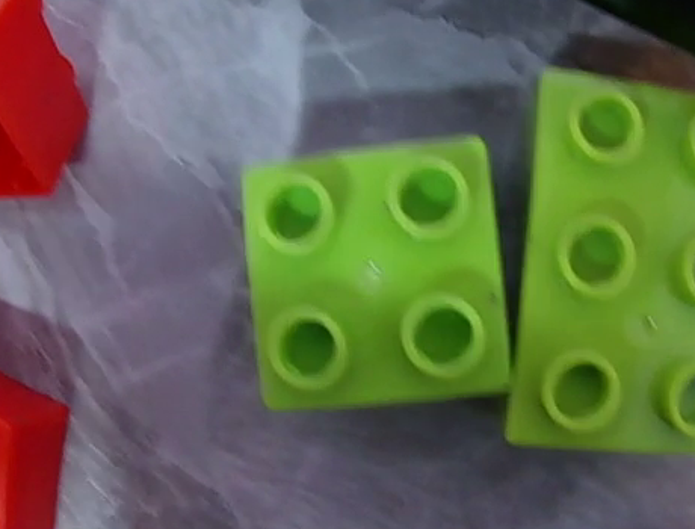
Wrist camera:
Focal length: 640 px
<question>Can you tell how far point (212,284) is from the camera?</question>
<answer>10.2 centimeters</answer>
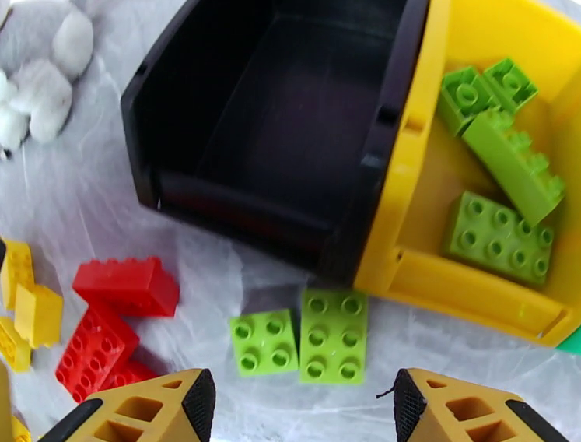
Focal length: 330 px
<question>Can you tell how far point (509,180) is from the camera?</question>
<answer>13.8 centimeters</answer>
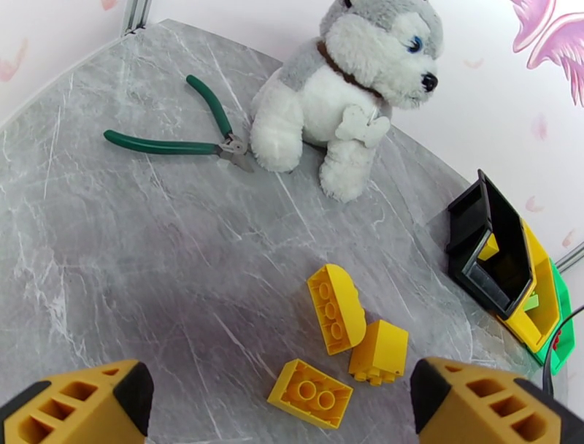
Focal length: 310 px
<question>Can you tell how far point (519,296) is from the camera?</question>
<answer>29.3 centimeters</answer>
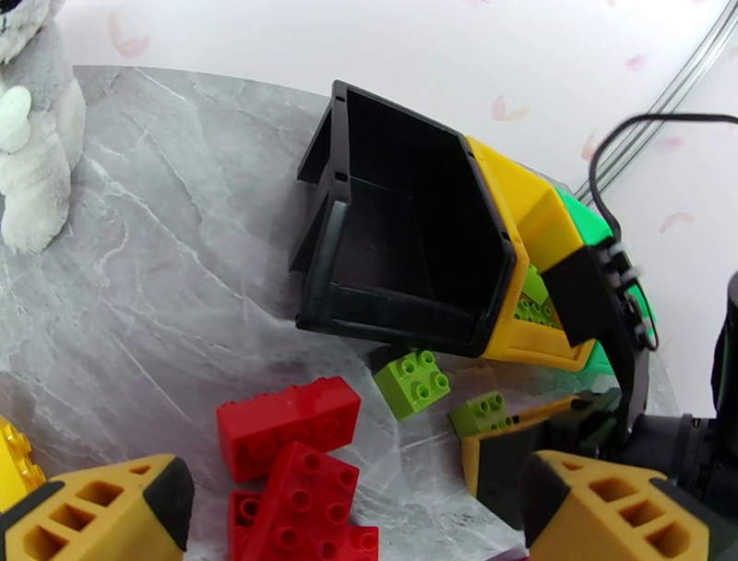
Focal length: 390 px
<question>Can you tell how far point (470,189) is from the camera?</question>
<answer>26.2 centimeters</answer>
